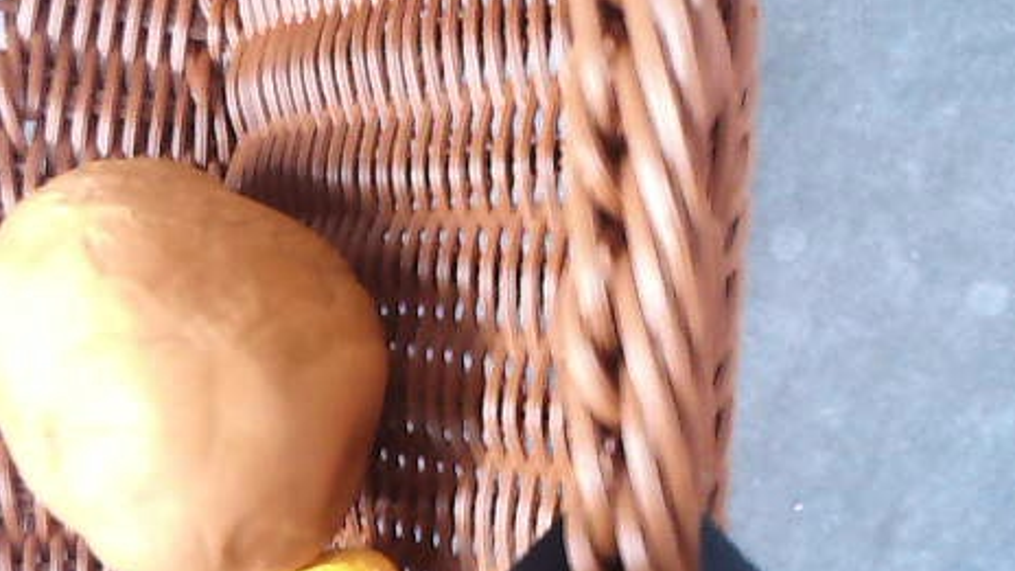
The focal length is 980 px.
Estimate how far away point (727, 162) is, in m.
0.108
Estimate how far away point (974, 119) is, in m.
0.294
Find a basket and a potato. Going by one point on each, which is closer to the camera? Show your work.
Basket: at (445, 31), depth: about 19.6 cm
Potato: at (182, 348), depth: about 15.7 cm
Depths: 15.7 < 19.6
Closer to the camera: potato
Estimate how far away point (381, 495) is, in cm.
20.4
